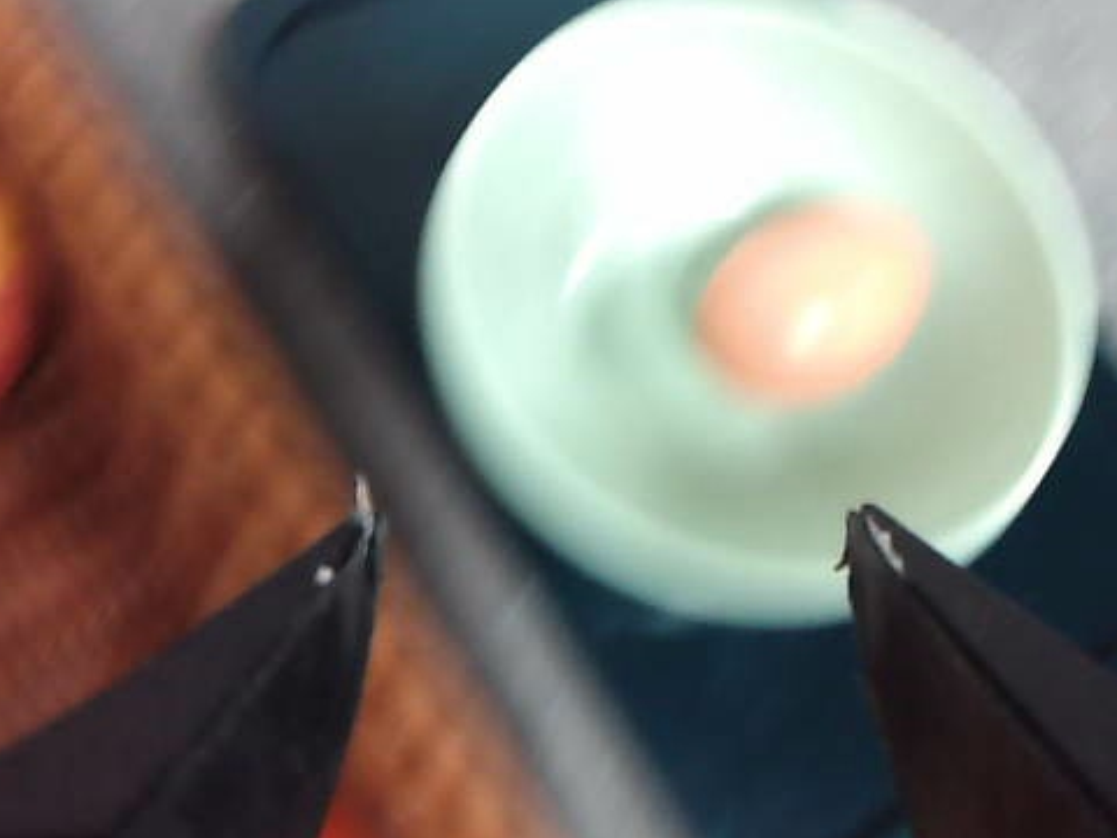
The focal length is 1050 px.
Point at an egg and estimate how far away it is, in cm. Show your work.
Pixel: (815, 303)
Edge pixels: (731, 385), (903, 213)
Size in pixels = sqrt((903 - 731)^2 + (385 - 213)^2) = 243 px
Actual size: about 6.1 cm
Distance = focal length * actual size / size in pixels = 1050 * 6.1 / 243 = 26.4 cm
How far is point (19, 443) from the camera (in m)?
0.24
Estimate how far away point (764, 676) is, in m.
0.25
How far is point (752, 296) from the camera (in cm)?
26.6
